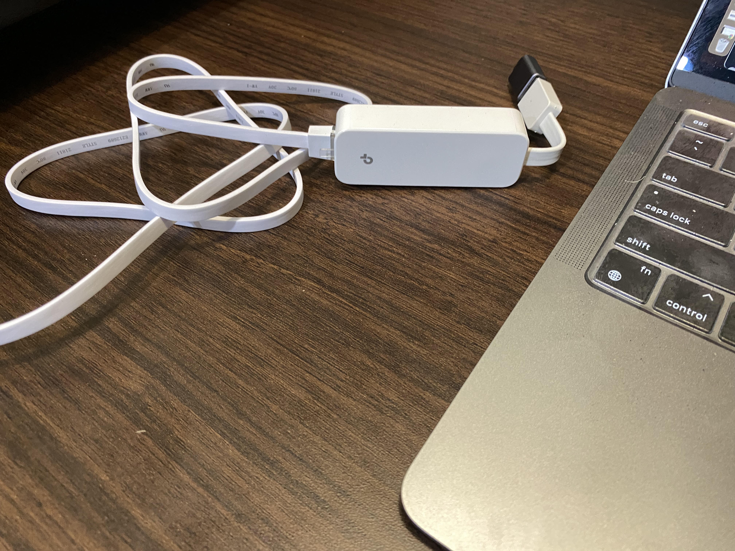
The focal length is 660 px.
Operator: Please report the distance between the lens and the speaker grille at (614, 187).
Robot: 21.1 cm
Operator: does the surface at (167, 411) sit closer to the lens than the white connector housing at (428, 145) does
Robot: yes
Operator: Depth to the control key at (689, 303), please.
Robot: 18.1 cm
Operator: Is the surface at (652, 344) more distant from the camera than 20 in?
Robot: no
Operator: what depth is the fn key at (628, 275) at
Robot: 18.7 cm
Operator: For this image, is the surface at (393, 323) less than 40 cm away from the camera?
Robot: yes
